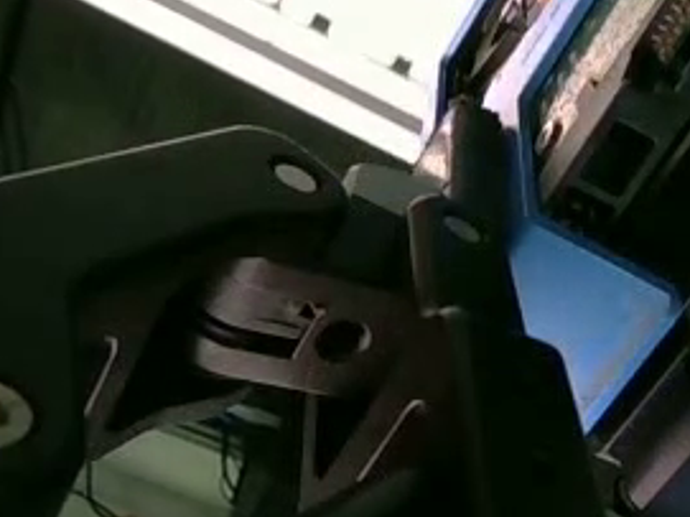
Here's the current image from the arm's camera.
How far away from the viewer does the surface at (212,141) sit? Round it. Reply in plain English.
The camera is separated from the surface at (212,141) by 11 cm.
Which one is more distant from the lens: the surface at (217,492) or the surface at (469,54)? Reply in plain English.
Of the two, the surface at (217,492) and the surface at (469,54), the farther is the surface at (217,492).
How far back from the lens is the surface at (561,128)? Round it. Reply in plain English.
From where the picture was taken, the surface at (561,128) is about 14 cm away.
Estimate depth: the surface at (199,8). Round it. Reply in plain English.
From the lens, the surface at (199,8) is about 46 cm away.
How far is the surface at (436,202) from me, looking through this camera? Round it. Reply in plain English.
Along the camera's viewing axis, the surface at (436,202) is 12 cm out.
Along the viewing direction, how far away is the surface at (235,202)? Round it. Reply in plain English.
The distance between the lens and the surface at (235,202) is 11 cm.
